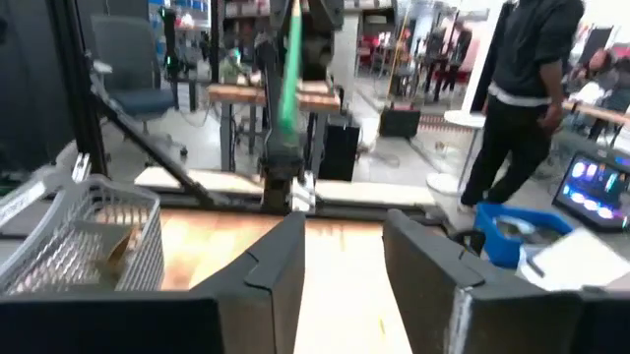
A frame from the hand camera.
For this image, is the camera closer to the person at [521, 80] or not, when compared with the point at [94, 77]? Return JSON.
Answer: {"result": false}
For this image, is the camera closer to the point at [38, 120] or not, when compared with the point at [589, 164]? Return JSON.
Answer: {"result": true}
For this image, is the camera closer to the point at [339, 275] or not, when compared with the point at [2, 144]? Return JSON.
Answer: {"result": true}
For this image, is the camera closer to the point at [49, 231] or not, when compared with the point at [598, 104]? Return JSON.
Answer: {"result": true}
